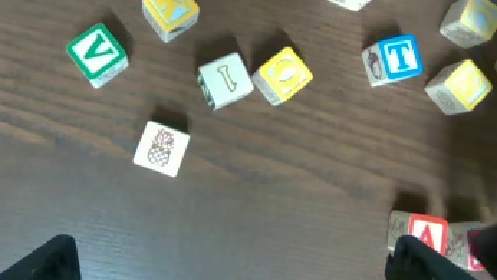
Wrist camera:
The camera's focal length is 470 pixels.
(1) If you widened the canvas to add room next to the plain wooden block near (471,23) on the side away from the cube near (98,53), which edge would you extend, left or right?
Solution: right
(2) When shrinking the frame from the right edge only, which survives the crop longest, the cube near (98,53) or the plain wooden block near (471,23)?
Solution: the cube
